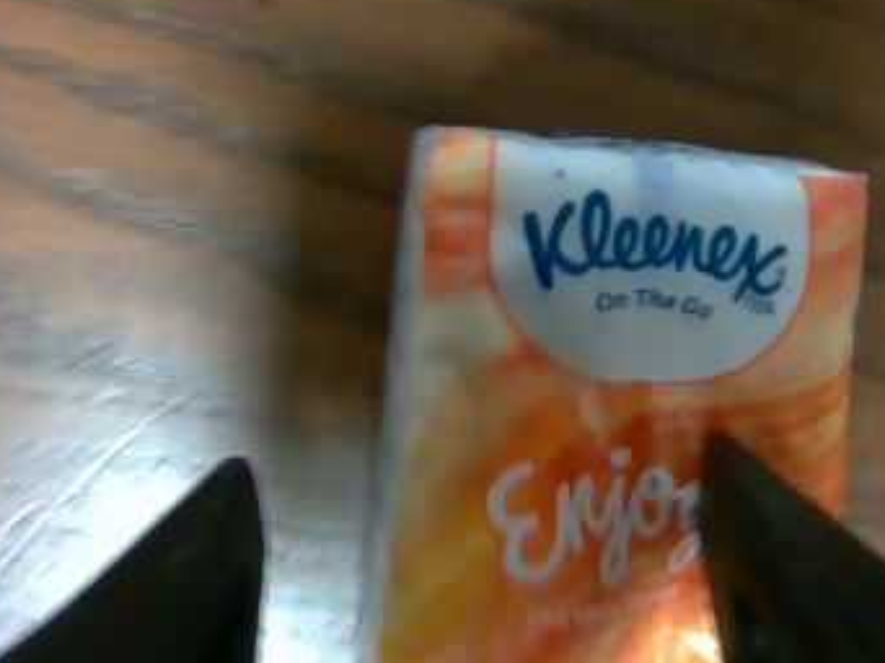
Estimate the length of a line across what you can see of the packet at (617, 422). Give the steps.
True span: about 5.3 cm
Endpoints: (388, 404), (845, 440)
Span in the image = sqrt((845 - 388)^2 + (440 - 404)^2) = 458 px
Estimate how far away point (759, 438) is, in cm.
9.2
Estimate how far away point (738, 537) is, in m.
0.082
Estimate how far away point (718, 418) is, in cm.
9.0
